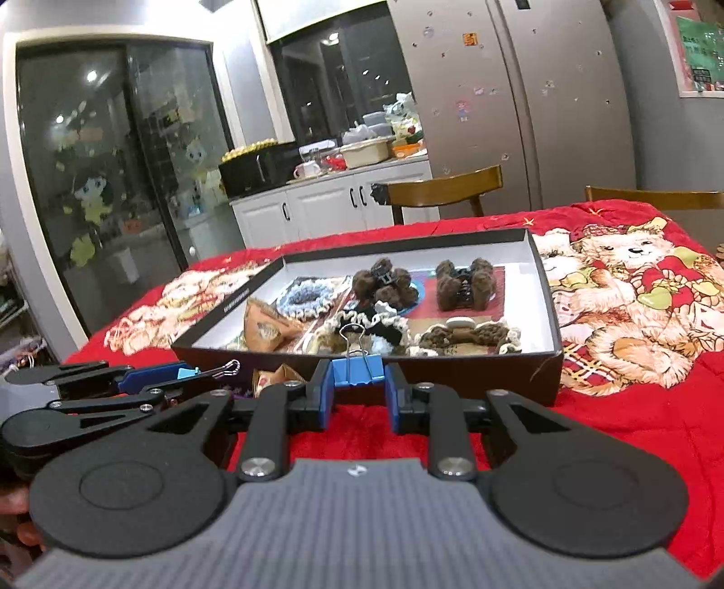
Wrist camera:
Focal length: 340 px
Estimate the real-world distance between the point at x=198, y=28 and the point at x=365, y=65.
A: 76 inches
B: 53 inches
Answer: B
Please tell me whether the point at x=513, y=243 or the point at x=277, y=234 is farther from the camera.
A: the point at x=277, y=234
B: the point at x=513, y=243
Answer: A
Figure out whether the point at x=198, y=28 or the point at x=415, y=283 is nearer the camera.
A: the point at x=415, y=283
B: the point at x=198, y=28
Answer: A
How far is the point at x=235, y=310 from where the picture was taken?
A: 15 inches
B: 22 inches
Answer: A
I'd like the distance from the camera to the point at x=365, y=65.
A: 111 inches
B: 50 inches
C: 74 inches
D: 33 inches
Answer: C
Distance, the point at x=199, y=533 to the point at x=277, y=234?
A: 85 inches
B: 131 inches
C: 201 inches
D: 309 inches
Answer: A
